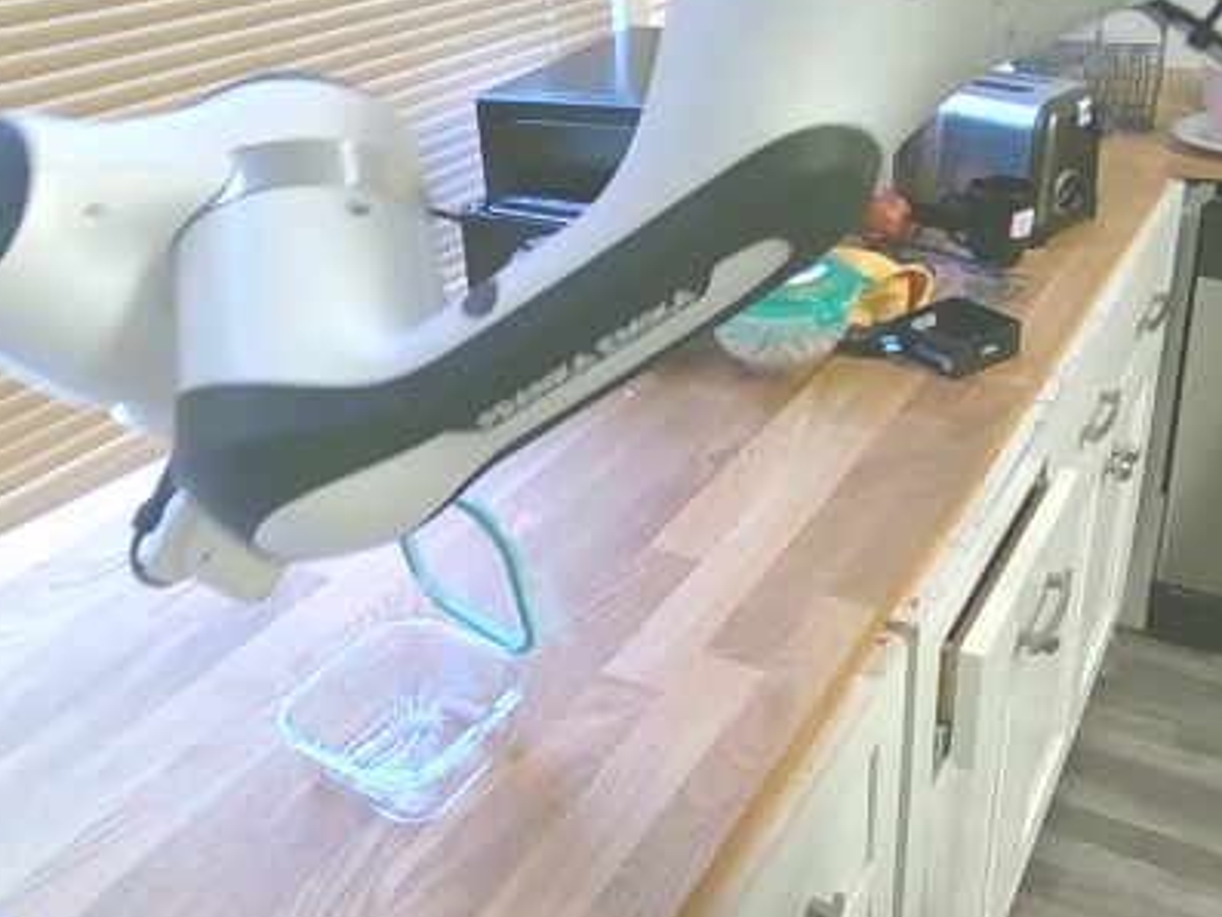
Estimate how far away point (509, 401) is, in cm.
38.1
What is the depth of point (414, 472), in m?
0.396
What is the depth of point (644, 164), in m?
0.353
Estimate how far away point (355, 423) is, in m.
0.379
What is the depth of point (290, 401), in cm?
38.4
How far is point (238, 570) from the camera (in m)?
0.591
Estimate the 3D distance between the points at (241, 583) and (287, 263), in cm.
24.7
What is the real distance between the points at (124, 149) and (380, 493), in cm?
14.9
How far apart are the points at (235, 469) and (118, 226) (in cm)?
9.9
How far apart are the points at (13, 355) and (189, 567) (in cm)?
16.2
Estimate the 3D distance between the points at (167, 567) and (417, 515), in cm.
21.1
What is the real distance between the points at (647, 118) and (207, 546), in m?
0.326
